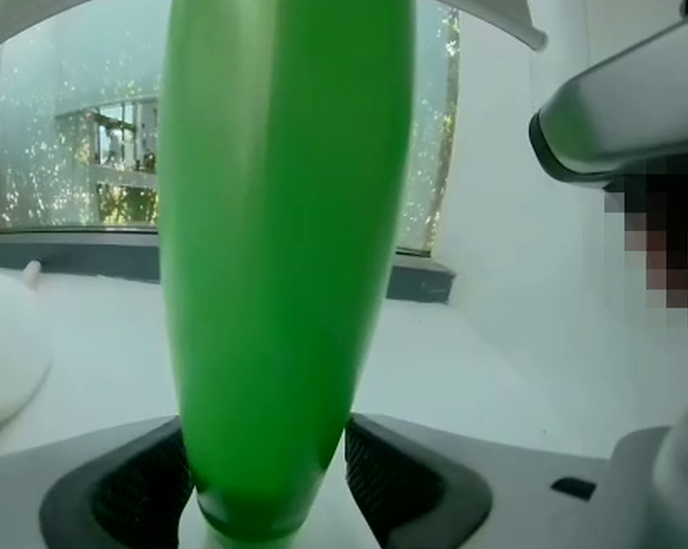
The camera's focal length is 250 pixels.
Q: Camera distance of point <123, 97>, in m? Leave out the unit.
A: 0.361
Q: What's the z-distance of point <71, 404> from the camera, in m? Leave out the unit.
A: 0.093
Q: What distance is point <67, 359> from the camera at, in m? Leave out the unit.
A: 0.121
Q: Need the farther of point <158, 327> and point <156, 283> from the camera.
A: point <156, 283>
Q: Estimate how far from the lens point <452, 230> is. Answer in m. Leave out the unit.
A: 0.380
Q: From where this photo was taken, how far away is point <467, 419>, in m? Leave out the unit.
A: 0.184
